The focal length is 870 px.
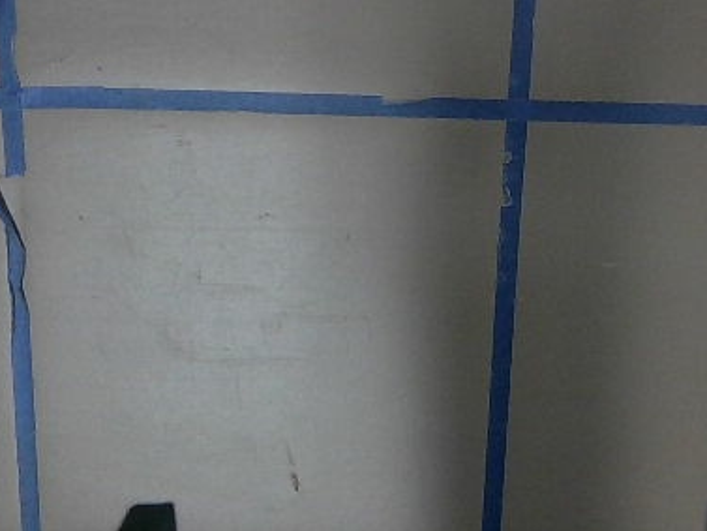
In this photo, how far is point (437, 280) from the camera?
1.424 ft

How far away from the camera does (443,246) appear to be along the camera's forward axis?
430mm

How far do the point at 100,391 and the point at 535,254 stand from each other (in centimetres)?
23.2

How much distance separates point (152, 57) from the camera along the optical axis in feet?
1.344

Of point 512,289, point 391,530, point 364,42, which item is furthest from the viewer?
point 391,530

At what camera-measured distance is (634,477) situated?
0.458m

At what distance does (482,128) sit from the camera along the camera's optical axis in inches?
16.31

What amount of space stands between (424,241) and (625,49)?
13.2 centimetres

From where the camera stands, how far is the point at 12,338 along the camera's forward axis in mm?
447

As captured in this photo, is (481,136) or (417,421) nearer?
(481,136)

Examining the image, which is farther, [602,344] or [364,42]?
[602,344]

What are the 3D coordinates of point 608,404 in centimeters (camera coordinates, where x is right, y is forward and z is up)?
(13.0, 44.8, -7.1)

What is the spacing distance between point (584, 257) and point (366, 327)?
114 mm

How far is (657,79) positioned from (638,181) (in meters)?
0.049

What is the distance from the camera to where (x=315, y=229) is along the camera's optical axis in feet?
1.408

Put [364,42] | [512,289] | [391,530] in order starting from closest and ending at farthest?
[364,42] → [512,289] → [391,530]

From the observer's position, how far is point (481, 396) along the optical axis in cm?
44.9

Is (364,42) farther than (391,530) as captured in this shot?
No

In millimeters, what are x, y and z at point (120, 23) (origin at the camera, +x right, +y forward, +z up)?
(-110, 406, 114)

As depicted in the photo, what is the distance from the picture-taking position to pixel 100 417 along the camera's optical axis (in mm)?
457

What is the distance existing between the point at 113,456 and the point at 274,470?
84 mm

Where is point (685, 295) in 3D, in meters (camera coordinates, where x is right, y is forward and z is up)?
(0.165, 0.433, -0.015)

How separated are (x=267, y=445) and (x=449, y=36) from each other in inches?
8.94
